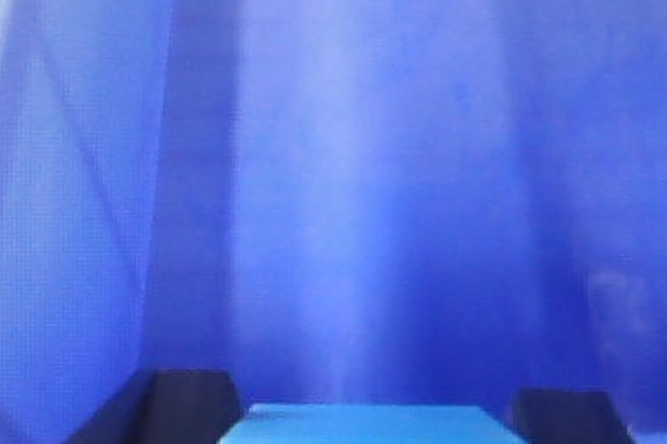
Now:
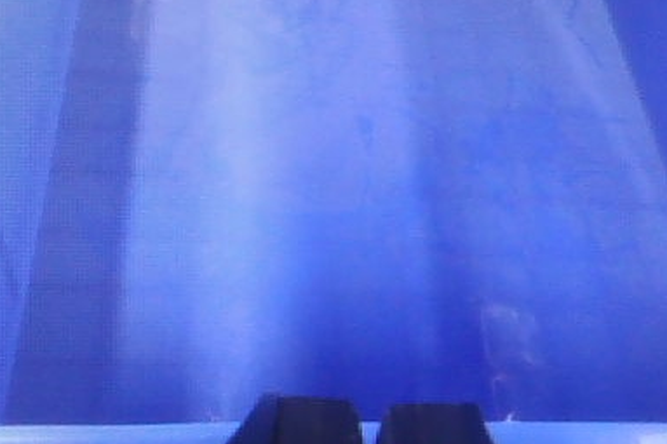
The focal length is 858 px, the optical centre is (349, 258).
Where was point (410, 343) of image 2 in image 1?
[515, 315]
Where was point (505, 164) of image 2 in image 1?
[608, 122]
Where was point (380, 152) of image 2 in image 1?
[476, 118]
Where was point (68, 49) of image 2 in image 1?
[165, 36]
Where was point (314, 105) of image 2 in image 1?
[407, 73]
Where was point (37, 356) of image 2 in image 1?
[158, 342]
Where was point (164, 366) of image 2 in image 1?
[276, 347]
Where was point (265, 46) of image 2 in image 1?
[355, 15]
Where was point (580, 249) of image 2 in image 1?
out of view
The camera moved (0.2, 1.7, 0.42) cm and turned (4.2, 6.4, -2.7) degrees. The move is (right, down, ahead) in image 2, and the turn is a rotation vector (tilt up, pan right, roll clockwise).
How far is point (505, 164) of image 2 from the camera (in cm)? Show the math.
Match in image 1: (608, 122)
Lens distortion: small
Corrected for the turn = (608, 122) rotated by (-4.2, -6.4, 2.7) degrees = (509, 198)
Parallax in y = 198 − 164 = 34 px
Pixels from centre = 198 − 258 = -60 px
Depth = (focal length × move down − pixels from centre × move ahead) ÷ parallax = (858 × 1.7 − (-60) × 0.42) ÷ 34 = (1458.6 − (-25.2)) ÷ 34 = 1483.8 ÷ 34 = 43.6 cm
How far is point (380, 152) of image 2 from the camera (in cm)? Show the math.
Match in image 1: (476, 118)
Lens distortion: small
Corrected for the turn = (476, 118) rotated by (-4.2, -6.4, 2.7) degrees = (383, 187)
Parallax in y = 187 − 152 = 35 px
Pixels from centre = 187 − 258 = -71 px
Depth = (focal length × move down − pixels from centre × move ahead) ÷ parallax = (858 × 1.7 − (-71) × 0.42) ÷ 35 = (1458.6 − (-29.82)) ÷ 35 = 1488.42 ÷ 35 = 42.5 cm
